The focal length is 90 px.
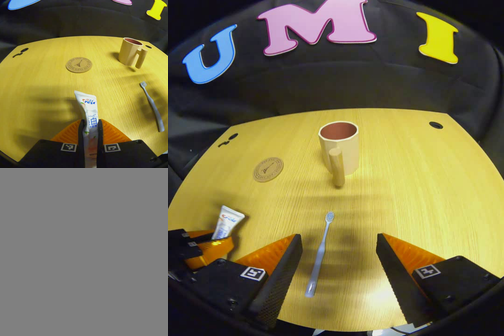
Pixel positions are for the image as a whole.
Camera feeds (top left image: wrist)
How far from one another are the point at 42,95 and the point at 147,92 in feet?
0.97

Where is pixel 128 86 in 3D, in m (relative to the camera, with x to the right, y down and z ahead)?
(0.128, 0.008, 0.232)

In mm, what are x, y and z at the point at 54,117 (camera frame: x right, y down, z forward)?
(-65, 83, 174)

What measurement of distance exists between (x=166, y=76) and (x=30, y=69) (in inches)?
22.00

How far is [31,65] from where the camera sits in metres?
0.30

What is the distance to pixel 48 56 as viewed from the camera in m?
0.34

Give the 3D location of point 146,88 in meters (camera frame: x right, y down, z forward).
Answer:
(0.191, 0.017, 0.223)

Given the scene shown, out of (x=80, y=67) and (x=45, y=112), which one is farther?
(x=80, y=67)

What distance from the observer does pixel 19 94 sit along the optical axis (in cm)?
20.8

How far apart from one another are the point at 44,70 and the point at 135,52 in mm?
316

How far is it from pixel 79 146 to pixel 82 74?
22.4 centimetres

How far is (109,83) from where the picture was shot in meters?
0.24

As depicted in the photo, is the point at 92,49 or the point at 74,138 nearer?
the point at 74,138

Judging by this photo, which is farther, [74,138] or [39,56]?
[39,56]

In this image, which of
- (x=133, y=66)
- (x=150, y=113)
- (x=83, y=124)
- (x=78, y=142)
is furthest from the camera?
(x=133, y=66)

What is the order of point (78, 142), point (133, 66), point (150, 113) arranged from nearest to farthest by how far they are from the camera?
point (78, 142) → point (150, 113) → point (133, 66)

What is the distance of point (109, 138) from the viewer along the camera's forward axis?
79 mm

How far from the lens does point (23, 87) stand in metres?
0.23

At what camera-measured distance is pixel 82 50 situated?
36.0 centimetres

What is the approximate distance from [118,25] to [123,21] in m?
0.05

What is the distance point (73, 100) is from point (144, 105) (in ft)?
0.61

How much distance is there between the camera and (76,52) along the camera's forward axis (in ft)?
1.15

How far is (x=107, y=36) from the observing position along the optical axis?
0.51m
